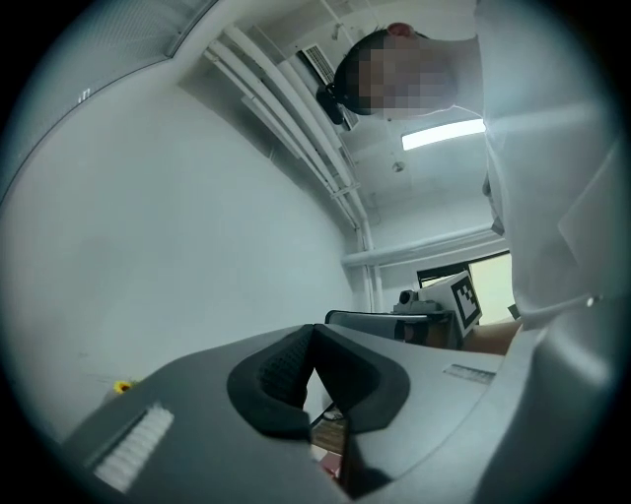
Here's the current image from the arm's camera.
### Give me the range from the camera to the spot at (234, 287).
About 78.8 centimeters

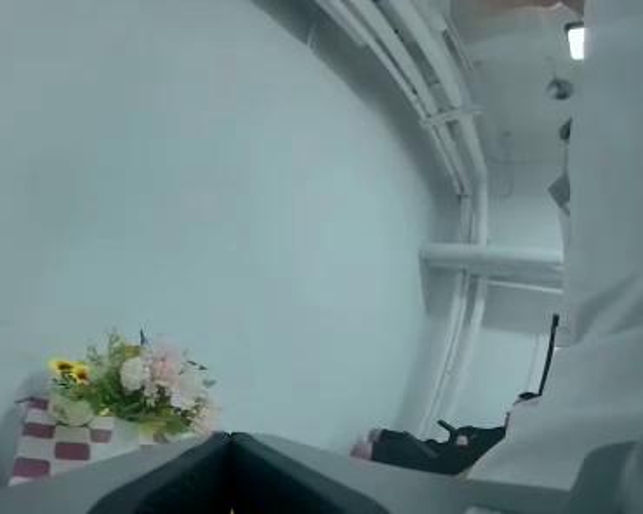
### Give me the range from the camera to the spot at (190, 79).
About 82.0 centimeters

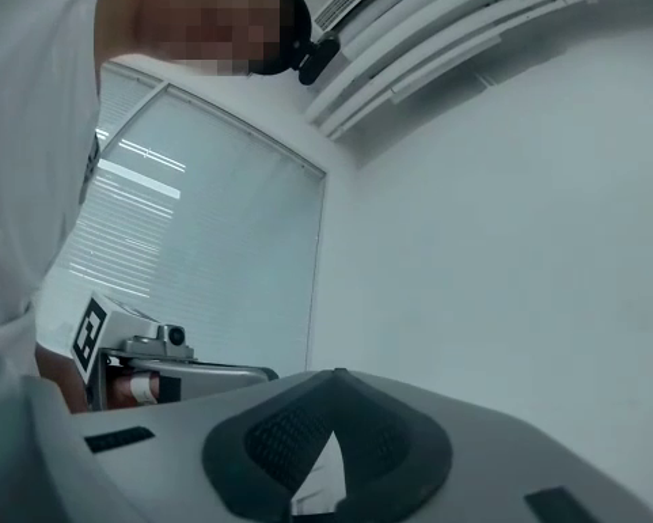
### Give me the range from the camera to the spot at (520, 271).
About 54.4 centimeters

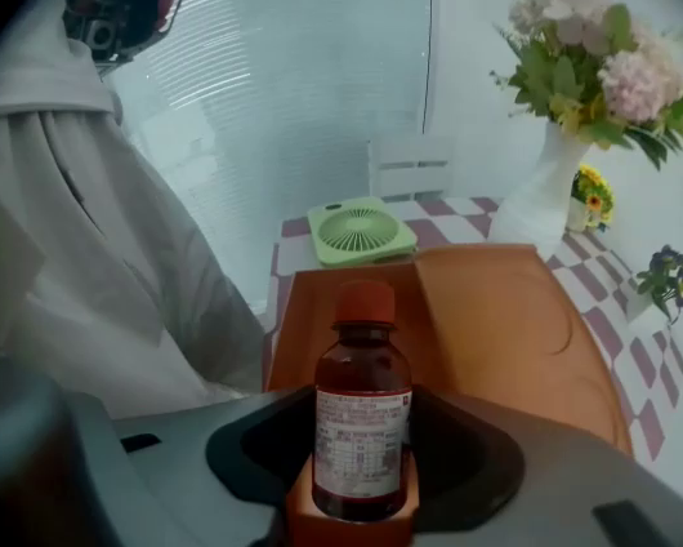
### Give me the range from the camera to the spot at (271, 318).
About 22.3 centimeters

